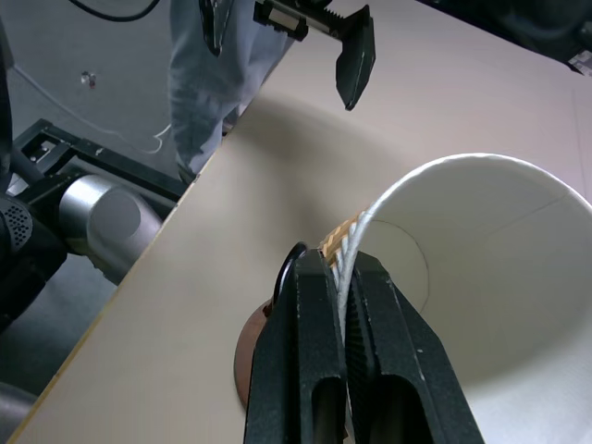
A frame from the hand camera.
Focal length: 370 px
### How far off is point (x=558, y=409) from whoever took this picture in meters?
0.094

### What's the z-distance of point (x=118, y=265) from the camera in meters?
0.408

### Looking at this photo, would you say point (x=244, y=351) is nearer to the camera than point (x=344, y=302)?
no

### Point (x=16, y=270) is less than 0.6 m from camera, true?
yes

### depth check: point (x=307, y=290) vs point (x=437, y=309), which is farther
point (x=437, y=309)

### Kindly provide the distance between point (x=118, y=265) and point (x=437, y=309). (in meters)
0.367

